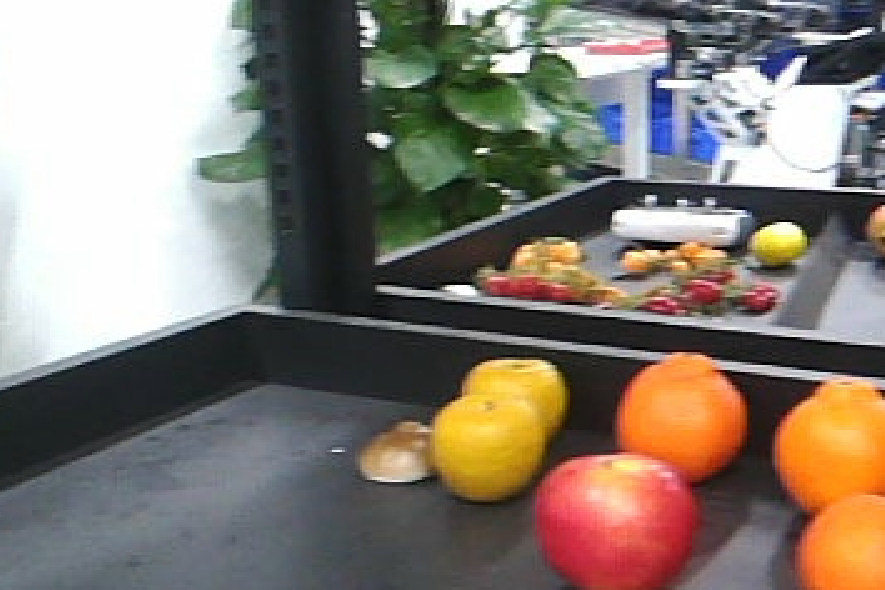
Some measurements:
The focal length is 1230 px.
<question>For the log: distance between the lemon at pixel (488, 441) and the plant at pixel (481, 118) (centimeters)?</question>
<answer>169.4 cm</answer>
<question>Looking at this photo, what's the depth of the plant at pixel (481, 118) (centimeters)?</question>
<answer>246.3 cm</answer>
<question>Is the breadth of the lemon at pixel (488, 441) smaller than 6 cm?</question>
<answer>No</answer>
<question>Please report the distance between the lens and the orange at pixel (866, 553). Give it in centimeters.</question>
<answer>69.2 cm</answer>
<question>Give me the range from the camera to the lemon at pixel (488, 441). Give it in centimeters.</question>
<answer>88.1 cm</answer>
